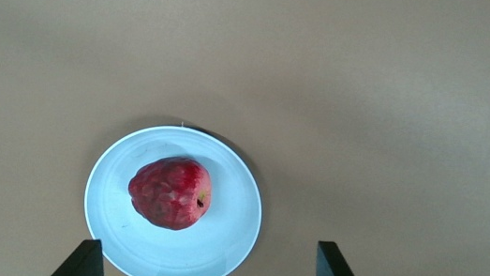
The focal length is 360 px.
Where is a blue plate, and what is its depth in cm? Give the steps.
Position in the image: (188, 257)
Edges: (93, 167), (252, 247)
Size in pixels = √((252 − 93)² + (247 − 167)²) = 178 px
Actual size ≈ 19.9 cm
Depth = focal length × actual size ÷ size in pixels = 360 × 19.9 ÷ 178 = 40.2 cm
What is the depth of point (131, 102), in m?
0.404
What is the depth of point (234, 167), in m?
0.408
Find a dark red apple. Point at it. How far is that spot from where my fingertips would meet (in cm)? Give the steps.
Where the fingertips would meet: at (209, 262), depth ≈ 16.4 cm
Dark red apple: at (170, 189), depth ≈ 35.4 cm
Forward = object depth − fingertip depth = 35.4 − 16.4 = 19.0 cm
Right of the fingertips ≈ -5.0 cm
Down from the fingertips ≈ 0.0 cm
Total distance = √(forward² + right² + down²) = √(19.0² + (-5.0)² + 0.0²) = 19.6 cm
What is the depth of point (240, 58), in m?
0.390
